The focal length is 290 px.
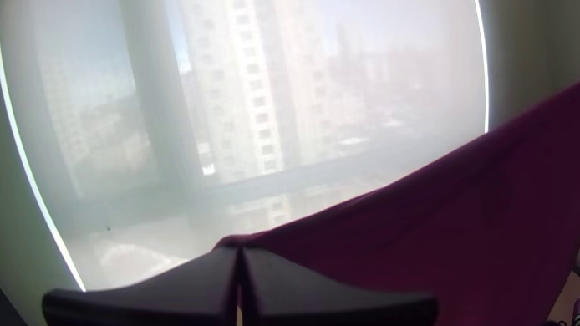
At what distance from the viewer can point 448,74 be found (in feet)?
3.35

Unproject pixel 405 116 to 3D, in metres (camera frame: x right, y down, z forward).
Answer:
(0.442, -0.174, 1.021)

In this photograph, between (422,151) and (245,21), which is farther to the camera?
(422,151)

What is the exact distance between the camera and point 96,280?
35.09 inches

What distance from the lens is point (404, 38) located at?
36.83 inches

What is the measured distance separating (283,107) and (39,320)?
1564mm

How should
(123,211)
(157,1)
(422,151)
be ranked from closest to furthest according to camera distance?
(157,1) → (123,211) → (422,151)

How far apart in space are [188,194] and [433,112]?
973 millimetres

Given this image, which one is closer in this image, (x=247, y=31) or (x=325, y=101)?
(x=247, y=31)

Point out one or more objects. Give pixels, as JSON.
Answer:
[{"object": "shirt", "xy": [492, 221]}]

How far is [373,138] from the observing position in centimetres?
101.4

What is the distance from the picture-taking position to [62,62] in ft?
2.19

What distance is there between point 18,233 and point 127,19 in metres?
0.95

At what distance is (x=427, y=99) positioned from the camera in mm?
1026

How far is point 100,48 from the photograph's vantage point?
2.284 feet

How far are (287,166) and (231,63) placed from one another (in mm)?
379

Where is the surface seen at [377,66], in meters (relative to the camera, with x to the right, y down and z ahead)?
(0.314, -0.334, 0.940)

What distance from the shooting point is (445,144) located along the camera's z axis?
1.10m
